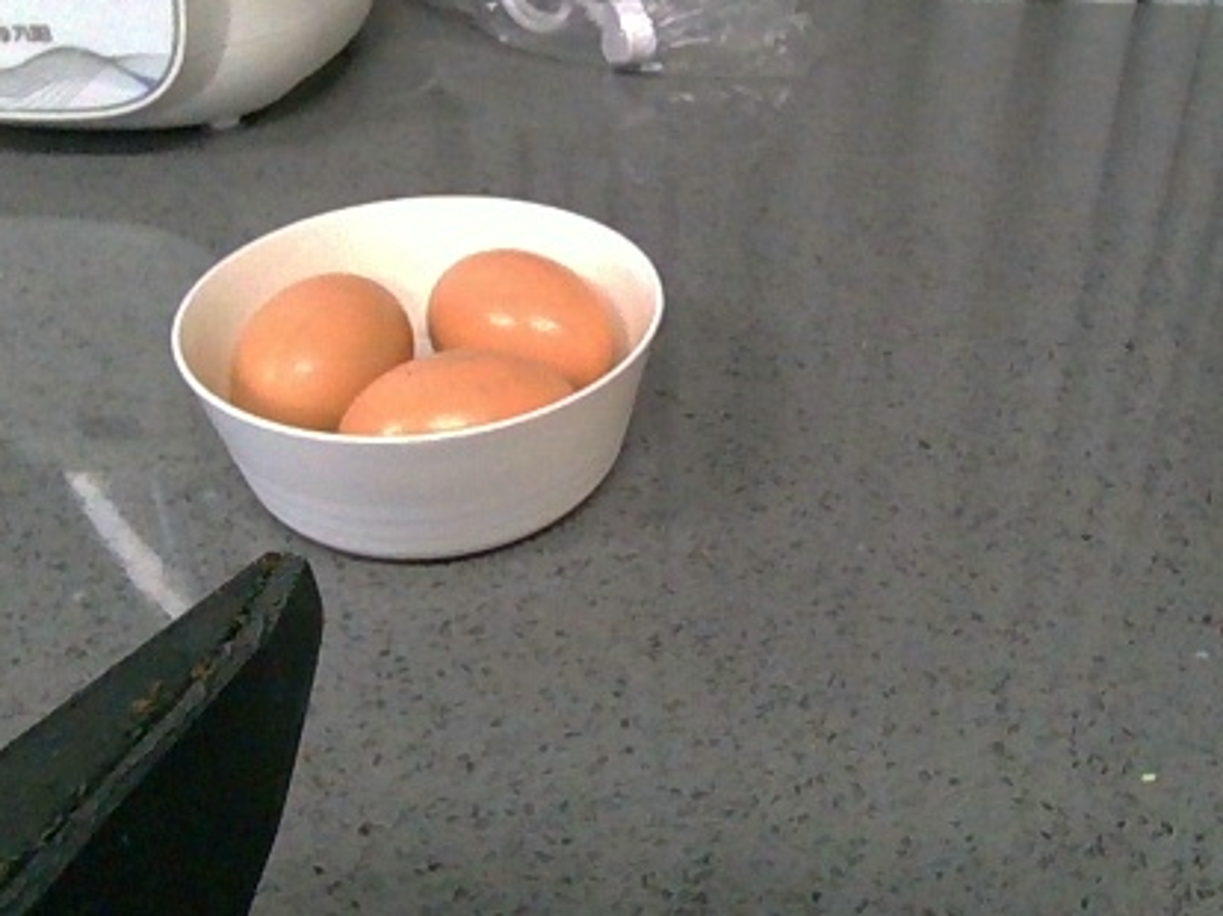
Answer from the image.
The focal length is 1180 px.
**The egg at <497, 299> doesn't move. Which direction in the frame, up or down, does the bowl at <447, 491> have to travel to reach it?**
Up

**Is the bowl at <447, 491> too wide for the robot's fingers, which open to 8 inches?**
No

